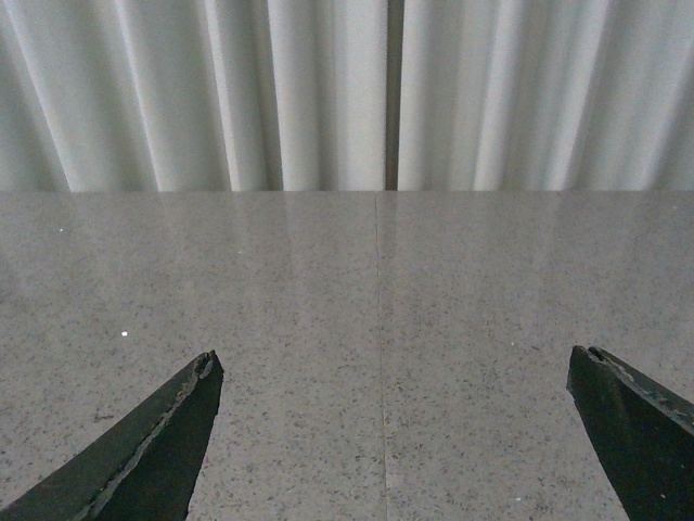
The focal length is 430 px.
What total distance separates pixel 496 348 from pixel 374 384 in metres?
0.105

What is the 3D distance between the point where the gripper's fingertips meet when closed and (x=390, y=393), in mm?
212

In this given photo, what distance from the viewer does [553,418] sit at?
28.0cm

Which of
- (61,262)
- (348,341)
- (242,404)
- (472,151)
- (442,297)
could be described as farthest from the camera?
(472,151)

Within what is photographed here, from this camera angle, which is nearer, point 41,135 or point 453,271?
point 453,271

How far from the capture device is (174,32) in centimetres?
57.1

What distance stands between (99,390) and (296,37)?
19.01 inches

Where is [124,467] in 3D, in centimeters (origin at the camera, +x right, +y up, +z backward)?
(-3.4, -3.0, -6.5)

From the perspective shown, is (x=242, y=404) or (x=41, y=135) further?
(x=41, y=135)

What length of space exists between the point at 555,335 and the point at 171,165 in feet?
1.874

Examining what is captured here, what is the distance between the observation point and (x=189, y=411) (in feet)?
0.270

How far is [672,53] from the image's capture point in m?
0.560

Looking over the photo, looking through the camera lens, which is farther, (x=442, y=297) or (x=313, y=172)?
(x=313, y=172)

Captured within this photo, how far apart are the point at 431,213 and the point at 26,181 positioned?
641 millimetres

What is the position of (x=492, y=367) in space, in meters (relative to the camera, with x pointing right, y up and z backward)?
(0.109, -0.076, -0.323)

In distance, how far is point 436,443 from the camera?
26.6cm

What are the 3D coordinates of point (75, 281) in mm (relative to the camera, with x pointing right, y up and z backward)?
(-278, -16, -437)

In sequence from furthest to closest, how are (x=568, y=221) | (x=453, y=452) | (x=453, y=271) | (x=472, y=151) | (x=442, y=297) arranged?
1. (x=472, y=151)
2. (x=568, y=221)
3. (x=453, y=271)
4. (x=442, y=297)
5. (x=453, y=452)

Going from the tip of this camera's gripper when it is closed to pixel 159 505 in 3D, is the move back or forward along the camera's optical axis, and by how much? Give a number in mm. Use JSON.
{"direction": "back", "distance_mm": 26}

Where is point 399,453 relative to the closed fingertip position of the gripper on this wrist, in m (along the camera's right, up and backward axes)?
(0.024, -0.091, -0.159)

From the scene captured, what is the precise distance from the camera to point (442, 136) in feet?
2.102

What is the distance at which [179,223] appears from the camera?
1.843 feet

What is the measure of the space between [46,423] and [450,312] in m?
0.313

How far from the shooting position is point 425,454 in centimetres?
25.9

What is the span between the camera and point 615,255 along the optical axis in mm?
472

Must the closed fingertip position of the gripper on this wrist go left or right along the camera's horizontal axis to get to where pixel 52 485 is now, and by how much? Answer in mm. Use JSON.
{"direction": "left", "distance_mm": 50}

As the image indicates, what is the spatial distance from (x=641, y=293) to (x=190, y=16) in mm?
628
